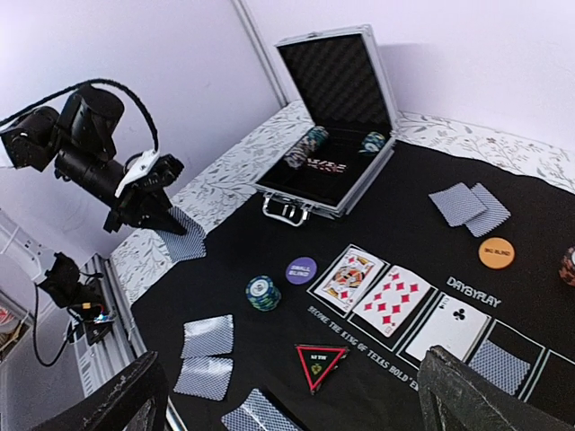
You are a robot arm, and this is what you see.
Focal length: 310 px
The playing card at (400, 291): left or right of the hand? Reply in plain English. To reach the playing card at (400, 291), the hand has to go right.
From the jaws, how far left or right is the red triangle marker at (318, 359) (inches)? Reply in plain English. Centering the tool tip on the red triangle marker at (318, 359) calls for a sideways translation of 1.3in to the right.
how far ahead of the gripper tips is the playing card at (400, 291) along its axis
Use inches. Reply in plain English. Only counting the approach direction, the playing card at (400, 291) is forward of the fingertip plane by 8.4in.
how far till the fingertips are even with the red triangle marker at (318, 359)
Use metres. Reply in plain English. Along the tool axis, the red triangle marker at (318, 359) sits beyond the tool tip by 0.162m.
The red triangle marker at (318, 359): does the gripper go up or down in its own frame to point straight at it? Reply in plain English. For pointing at the red triangle marker at (318, 359), the required vertical shift in the tool frame is down.
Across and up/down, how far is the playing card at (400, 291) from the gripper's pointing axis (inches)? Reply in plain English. To line the gripper up with the playing card at (400, 291) in its own frame, it should move 5.3in to the right and 5.8in down.
